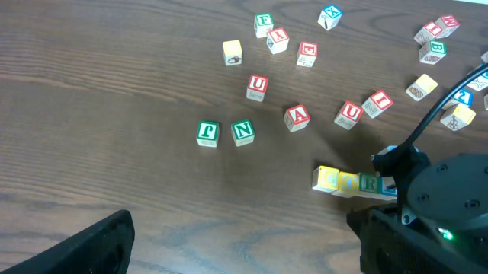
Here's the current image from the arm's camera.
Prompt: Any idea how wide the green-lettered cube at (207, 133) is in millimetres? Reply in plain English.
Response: The green-lettered cube at (207, 133): about 31 millimeters.

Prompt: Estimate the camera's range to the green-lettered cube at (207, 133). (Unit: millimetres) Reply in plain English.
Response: I'd estimate 373 millimeters.

